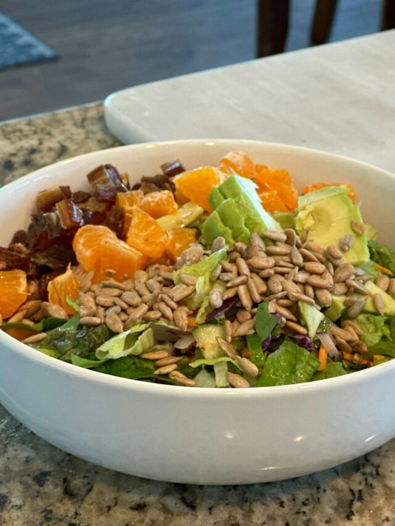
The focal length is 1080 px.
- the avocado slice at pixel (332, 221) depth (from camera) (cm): 47.3
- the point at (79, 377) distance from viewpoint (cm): 36.8
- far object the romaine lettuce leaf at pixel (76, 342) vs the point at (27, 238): point at (27, 238)
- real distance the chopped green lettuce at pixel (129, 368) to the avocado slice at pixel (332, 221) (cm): 12.2
